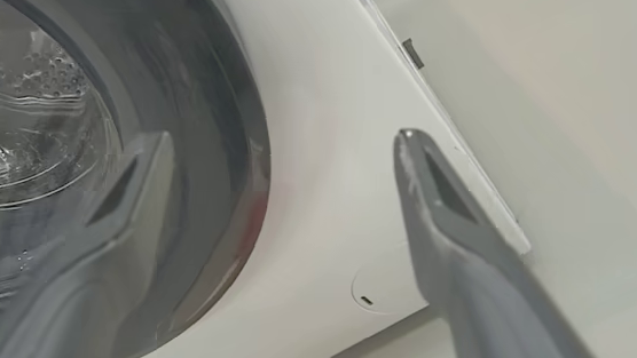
Which is closest to the camera between pixel 608,231 and pixel 212,276? Reply in plain English. Of pixel 608,231 and pixel 212,276, nearest the camera position is pixel 212,276.
From the camera's point of view, is pixel 12,225 or pixel 463,233 farther away? Reply in plain English. Of pixel 463,233 and pixel 12,225, the camera is farther from pixel 12,225.
Pixel 36,222 — depth? Reply in plain English. Looking through the camera, pixel 36,222 is about 43.4 cm away.
distance from pixel 569,265 to pixel 36,222? Reply in plain English. Pixel 36,222 lies at a distance from pixel 569,265 of about 46.0 cm.
Report the depth value at pixel 439,230. Reply in plain English. Seen from the camera, pixel 439,230 lies at a depth of 8.3 cm.
Tell me the distance from the camera to pixel 569,265. Reply in plain English. The camera sees pixel 569,265 at a depth of 53.5 cm.
